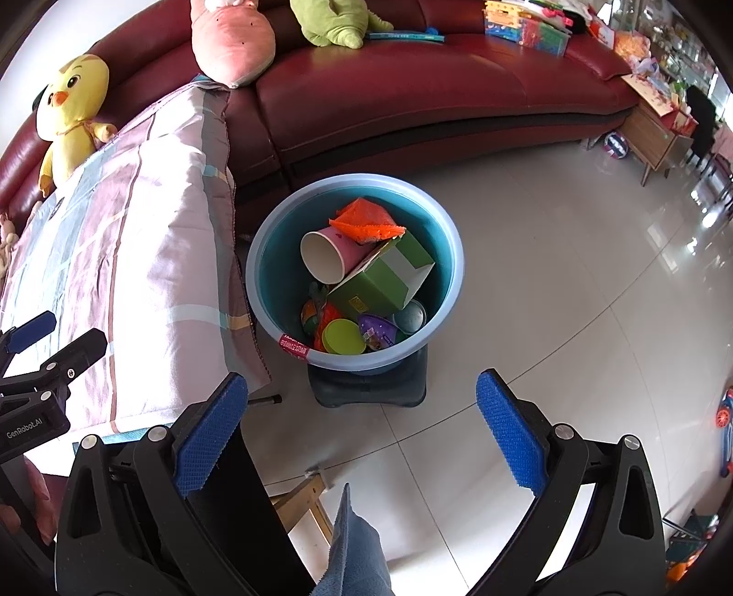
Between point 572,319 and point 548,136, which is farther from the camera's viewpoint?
point 548,136

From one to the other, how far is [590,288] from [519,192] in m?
0.423

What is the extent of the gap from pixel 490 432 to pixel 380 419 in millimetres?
272

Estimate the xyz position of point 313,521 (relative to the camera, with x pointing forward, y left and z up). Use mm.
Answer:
(444, 102, -471)

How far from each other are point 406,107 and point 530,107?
0.431 meters

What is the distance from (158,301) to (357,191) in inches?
10.31

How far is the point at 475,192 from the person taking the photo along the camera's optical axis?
33.96 inches

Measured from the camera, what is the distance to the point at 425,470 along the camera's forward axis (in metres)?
0.550

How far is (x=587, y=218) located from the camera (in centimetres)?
79.8

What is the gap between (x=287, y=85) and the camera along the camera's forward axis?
0.515 m

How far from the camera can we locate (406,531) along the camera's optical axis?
486 millimetres

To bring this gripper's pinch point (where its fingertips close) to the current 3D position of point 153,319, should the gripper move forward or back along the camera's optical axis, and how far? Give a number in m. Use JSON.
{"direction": "forward", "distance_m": 0.073}

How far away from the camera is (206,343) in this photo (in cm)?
21.7

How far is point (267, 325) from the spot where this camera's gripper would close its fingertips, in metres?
0.160

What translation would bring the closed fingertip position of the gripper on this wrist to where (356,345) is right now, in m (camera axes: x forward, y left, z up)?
(0.209, 0.008, -0.023)

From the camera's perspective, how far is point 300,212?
341 millimetres

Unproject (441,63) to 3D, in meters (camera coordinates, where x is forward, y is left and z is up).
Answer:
(0.529, -0.209, 0.610)

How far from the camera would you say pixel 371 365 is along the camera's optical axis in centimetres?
24.1

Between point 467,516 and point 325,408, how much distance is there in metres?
0.453

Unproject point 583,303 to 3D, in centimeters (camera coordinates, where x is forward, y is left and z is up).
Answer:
(67.1, -68.0, -2.2)

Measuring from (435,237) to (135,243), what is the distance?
0.361 m

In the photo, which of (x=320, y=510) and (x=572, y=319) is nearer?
(x=320, y=510)

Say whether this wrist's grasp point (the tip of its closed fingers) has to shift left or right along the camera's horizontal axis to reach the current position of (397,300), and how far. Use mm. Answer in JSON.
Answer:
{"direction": "right", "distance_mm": 36}

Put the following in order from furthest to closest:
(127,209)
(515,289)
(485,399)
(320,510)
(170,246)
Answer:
(515,289) > (320,510) > (127,209) > (170,246) > (485,399)

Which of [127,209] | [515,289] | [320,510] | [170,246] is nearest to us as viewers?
[170,246]

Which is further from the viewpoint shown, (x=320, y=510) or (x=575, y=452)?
(x=320, y=510)

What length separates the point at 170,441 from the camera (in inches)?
2.39
